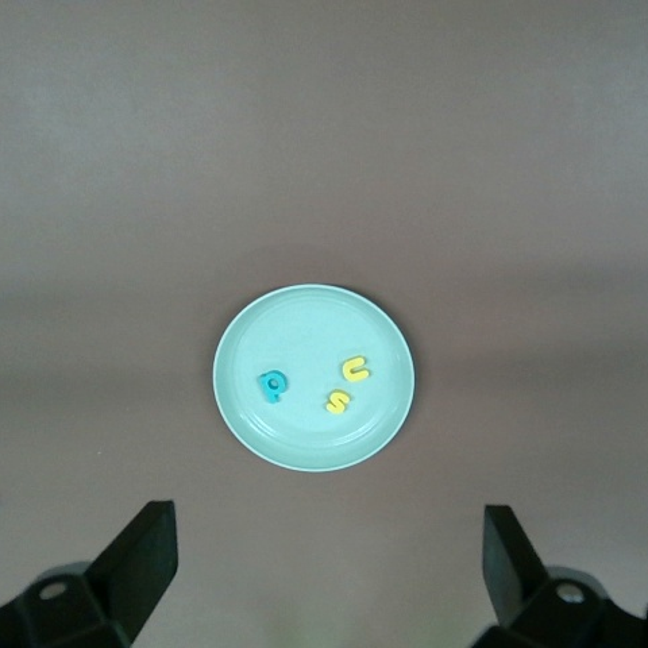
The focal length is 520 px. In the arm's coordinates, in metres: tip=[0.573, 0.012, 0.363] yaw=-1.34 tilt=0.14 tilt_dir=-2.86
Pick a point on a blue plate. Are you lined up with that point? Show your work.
Blue plate: at (307, 411)
Where the gripper would land: (351, 299)
Offset right in the picture ≈ -0.048 m
Offset up in the picture ≈ -0.122 m
Picture right, in the arm's axes = (cos(yaw), sin(yaw)) = (cos(-1.34), sin(-1.34)) = (0.229, -0.973)
Picture up, in the arm's axes = (-sin(yaw), cos(yaw)) = (0.973, 0.229)
Move = offset right × picture right + offset up × picture up = -0.048 × (0.229, -0.973) + (-0.122) × (0.973, 0.229) = (-0.130, 0.019) m
New position = tip + move = (0.573, 0.012) + (-0.130, 0.019) = (0.443, 0.031) m
Length of the move = √((-0.130)² + 0.019²) = 0.131 m
Lined up (within 0.02 m)? 0.131 ≥ 0.02, so no
